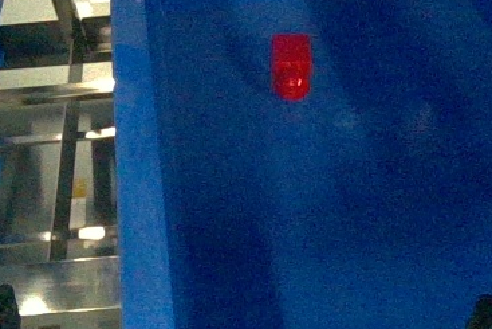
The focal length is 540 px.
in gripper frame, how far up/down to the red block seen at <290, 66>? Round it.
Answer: The gripper's vertical error to the red block seen at <290, 66>, expressed in its own frame, is 3 inches down.
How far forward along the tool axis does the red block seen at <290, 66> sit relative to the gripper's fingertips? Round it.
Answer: Counting only the direction the gripper points, the red block seen at <290, 66> is ahead of the jaw tips by 14 inches.
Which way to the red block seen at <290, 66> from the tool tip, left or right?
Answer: The lateral correction needed for the red block seen at <290, 66> is to the right.
